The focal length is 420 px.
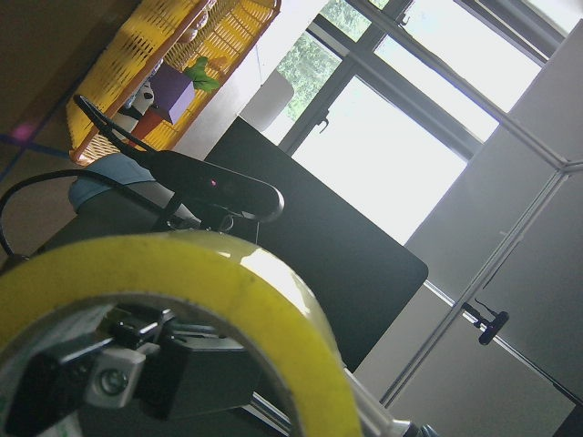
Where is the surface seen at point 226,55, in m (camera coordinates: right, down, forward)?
(-0.116, -0.292, 0.749)

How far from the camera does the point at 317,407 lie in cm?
13.2

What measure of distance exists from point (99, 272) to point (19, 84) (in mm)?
394

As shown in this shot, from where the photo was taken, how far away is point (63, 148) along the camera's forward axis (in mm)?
574

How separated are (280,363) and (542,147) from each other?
1455mm

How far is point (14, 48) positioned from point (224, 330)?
1.308 feet

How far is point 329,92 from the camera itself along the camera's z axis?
2.77 meters

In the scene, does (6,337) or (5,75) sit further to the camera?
(5,75)

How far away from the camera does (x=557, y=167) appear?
52.60 inches

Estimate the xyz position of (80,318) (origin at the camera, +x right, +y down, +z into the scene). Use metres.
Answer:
(-0.078, 0.036, 0.155)

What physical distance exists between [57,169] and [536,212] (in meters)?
1.32

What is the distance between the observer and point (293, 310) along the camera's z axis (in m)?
0.13

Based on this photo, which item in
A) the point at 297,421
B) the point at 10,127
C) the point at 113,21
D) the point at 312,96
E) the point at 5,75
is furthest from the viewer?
the point at 312,96

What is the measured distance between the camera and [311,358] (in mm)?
132

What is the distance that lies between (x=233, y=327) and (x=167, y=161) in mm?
165

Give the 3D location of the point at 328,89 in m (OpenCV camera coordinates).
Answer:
(0.239, -0.861, 2.775)

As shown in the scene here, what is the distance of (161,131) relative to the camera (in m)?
0.75

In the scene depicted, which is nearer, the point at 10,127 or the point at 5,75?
the point at 5,75

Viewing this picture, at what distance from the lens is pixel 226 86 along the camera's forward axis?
3.344ft

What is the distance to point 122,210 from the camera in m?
0.32

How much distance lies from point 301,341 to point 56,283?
0.265 ft

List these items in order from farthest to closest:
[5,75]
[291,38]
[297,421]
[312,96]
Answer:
[312,96] > [291,38] > [5,75] > [297,421]

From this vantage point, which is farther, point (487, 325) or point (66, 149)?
point (487, 325)
